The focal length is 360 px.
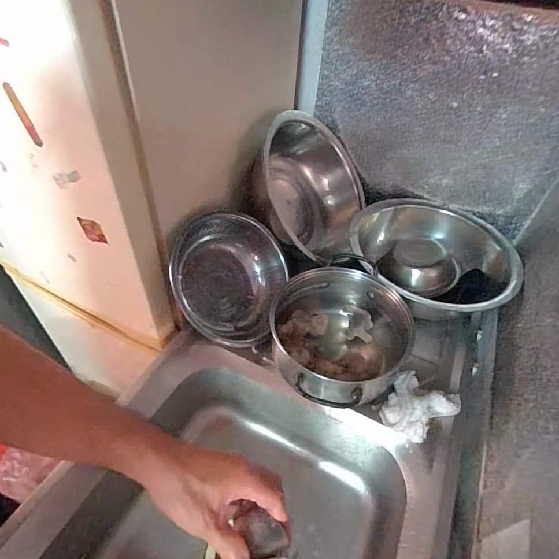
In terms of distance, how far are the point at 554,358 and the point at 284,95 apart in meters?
0.69

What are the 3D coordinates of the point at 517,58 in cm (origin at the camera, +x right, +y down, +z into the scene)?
(41.9, -38.9, 63.1)

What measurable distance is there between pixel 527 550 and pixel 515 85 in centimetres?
72.3

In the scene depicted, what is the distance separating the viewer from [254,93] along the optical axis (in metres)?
0.80

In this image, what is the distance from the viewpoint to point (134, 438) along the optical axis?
327mm

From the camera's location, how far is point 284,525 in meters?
0.34

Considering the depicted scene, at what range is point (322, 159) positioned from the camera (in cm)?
82.6

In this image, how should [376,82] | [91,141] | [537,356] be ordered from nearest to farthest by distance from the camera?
[91,141] → [537,356] → [376,82]

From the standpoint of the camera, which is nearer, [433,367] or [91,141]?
[91,141]

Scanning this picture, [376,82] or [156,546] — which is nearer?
[156,546]

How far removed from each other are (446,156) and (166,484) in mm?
794

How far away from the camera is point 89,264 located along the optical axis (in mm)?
622

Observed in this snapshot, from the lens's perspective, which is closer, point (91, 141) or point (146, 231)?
point (91, 141)

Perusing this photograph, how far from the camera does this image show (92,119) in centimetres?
41.2

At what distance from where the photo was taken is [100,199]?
497 mm

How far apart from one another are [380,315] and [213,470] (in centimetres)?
42.1

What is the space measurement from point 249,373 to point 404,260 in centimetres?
39.1

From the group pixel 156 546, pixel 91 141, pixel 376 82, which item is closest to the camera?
pixel 91 141

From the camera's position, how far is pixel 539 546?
32.7 centimetres

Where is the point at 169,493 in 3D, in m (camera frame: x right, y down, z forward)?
(-0.098, 0.190, 0.314)

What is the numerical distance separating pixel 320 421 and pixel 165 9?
2.269ft

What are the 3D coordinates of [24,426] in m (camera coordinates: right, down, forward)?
(-0.215, 0.125, 0.302)

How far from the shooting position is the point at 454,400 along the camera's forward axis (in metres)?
0.58
